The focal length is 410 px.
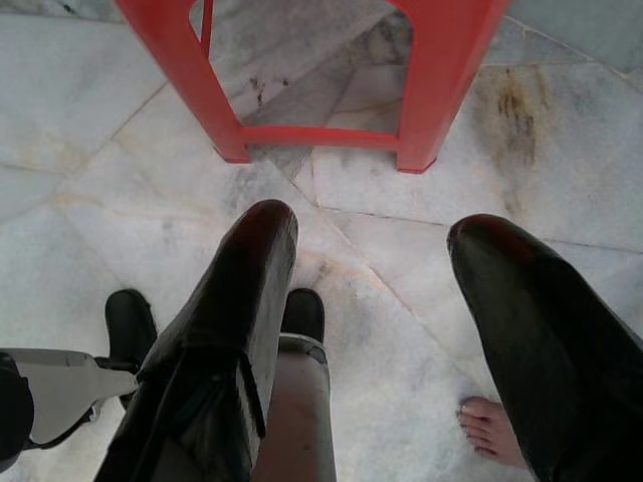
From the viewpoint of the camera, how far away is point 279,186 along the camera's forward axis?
2.117ft

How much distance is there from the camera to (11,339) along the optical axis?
2.169 ft

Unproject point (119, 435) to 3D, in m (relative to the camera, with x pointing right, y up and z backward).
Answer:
(-0.037, -0.036, -0.073)

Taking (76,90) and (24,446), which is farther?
(76,90)

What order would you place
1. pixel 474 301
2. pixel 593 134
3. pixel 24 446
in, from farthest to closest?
1. pixel 593 134
2. pixel 24 446
3. pixel 474 301

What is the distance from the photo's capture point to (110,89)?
65.8 cm

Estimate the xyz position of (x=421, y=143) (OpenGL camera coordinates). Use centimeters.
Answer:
(12.2, 11.3, -49.4)

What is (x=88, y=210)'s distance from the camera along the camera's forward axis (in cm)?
65.9

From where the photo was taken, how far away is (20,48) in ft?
2.191

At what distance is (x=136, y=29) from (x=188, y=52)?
41mm

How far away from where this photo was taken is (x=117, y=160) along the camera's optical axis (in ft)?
2.157

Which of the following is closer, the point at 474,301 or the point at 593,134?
the point at 474,301

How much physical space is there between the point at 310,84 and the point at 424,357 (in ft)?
1.520

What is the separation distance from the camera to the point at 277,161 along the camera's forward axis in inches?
25.43

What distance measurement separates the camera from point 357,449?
625 millimetres

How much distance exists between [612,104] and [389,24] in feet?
1.206

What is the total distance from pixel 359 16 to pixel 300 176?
0.269 meters

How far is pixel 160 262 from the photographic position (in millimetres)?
652

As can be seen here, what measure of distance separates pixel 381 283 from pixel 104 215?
0.459m

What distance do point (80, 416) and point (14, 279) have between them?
37.0cm

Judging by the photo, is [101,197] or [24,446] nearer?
[24,446]

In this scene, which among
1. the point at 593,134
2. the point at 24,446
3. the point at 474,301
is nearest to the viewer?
the point at 474,301

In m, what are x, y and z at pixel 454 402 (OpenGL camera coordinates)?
(0.204, -0.255, -0.618)
